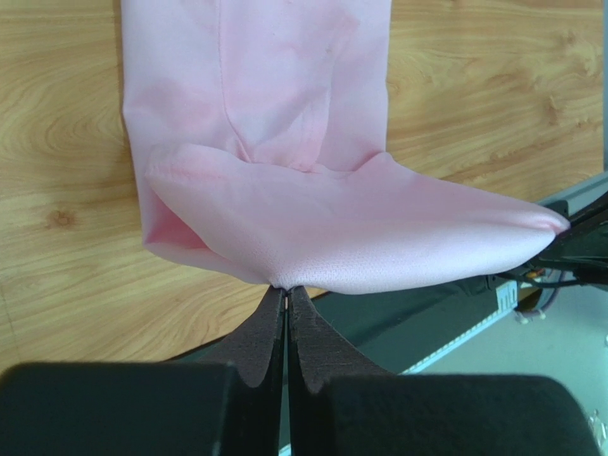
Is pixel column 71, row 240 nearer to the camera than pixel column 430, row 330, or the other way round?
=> pixel column 71, row 240
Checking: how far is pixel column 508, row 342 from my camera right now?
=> 54.8cm
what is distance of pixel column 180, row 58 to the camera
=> 27.6cm
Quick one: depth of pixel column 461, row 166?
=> 46.3cm
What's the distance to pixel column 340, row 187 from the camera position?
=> 33.8cm
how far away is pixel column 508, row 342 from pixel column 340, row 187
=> 36.8cm
